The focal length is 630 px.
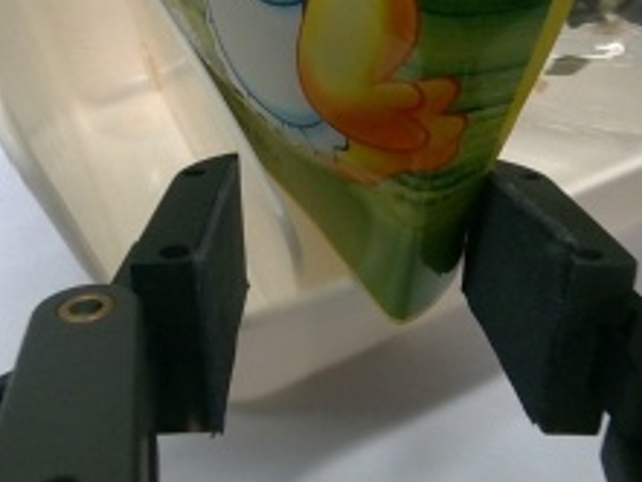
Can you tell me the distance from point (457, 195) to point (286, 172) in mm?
36

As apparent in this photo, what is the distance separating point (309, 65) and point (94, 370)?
0.170 ft

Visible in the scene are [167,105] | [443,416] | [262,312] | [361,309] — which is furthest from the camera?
[167,105]

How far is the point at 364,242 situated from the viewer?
0.346ft

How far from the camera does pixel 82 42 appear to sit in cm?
19.9

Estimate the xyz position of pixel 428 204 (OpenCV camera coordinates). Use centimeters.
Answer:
(1.6, -0.6, 9.5)

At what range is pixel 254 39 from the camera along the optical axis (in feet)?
0.32

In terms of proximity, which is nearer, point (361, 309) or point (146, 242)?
point (146, 242)

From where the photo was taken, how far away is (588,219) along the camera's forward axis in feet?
0.28

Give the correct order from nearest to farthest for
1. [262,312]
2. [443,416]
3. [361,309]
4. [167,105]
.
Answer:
[262,312] → [361,309] → [443,416] → [167,105]

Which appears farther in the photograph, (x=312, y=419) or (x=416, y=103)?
(x=312, y=419)

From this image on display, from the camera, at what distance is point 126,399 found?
0.193 feet

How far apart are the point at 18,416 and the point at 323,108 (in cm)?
5.8

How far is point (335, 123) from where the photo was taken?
93 mm

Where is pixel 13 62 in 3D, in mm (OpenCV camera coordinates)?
(-60, -35, 120)

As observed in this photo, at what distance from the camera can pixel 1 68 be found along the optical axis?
10.6 cm

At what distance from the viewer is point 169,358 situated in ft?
0.26

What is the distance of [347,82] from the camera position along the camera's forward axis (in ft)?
0.29

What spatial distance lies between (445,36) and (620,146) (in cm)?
14.4

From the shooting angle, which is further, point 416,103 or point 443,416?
point 443,416

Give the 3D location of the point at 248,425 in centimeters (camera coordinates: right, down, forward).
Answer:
(-1.7, 4.4, 15.2)

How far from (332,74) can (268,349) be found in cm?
6.0

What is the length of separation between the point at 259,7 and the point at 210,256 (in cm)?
3.8
